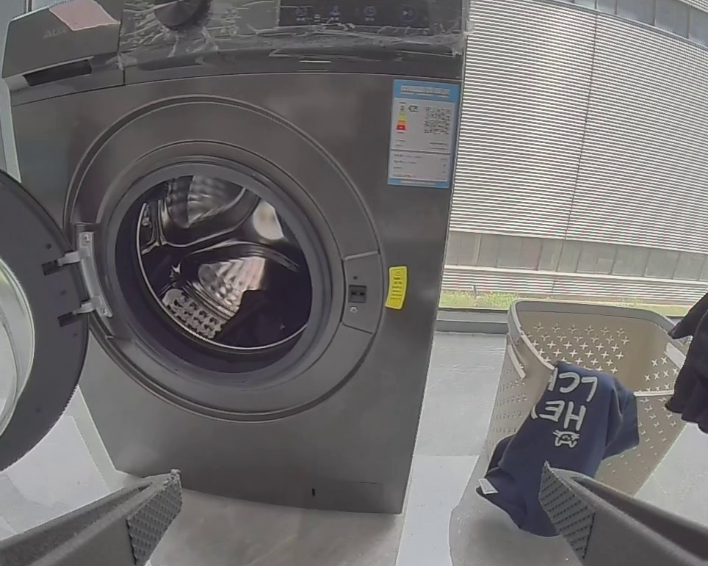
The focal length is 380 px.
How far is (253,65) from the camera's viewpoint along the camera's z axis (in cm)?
35.7

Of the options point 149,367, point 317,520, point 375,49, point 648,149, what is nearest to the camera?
point 375,49

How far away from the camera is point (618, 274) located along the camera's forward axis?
4.141 ft

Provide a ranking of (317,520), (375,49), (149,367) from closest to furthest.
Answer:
(375,49), (149,367), (317,520)

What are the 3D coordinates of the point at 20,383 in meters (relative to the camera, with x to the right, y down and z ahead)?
(-0.452, 0.136, 0.405)

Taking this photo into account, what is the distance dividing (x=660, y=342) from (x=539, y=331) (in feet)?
0.91

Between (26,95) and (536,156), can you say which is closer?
(26,95)

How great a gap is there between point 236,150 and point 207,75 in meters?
0.09

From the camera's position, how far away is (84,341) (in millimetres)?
484

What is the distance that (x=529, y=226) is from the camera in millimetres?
1207

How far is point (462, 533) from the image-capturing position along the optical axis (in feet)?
2.01

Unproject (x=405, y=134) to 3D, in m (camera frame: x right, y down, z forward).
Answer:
(0.053, -0.154, 0.379)

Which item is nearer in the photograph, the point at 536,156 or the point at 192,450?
the point at 192,450

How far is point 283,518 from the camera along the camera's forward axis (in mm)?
637

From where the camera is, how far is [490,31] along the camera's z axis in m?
0.98

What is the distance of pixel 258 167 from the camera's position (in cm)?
41.2

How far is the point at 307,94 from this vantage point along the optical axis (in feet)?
1.20

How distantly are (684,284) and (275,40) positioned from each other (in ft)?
5.67

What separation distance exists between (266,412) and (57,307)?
1.096ft

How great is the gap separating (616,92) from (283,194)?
4.004 ft

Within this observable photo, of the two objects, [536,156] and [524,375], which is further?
[536,156]

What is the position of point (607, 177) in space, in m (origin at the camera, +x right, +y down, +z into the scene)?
(0.859, -0.360, 1.122)

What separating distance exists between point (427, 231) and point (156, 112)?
34.1 cm
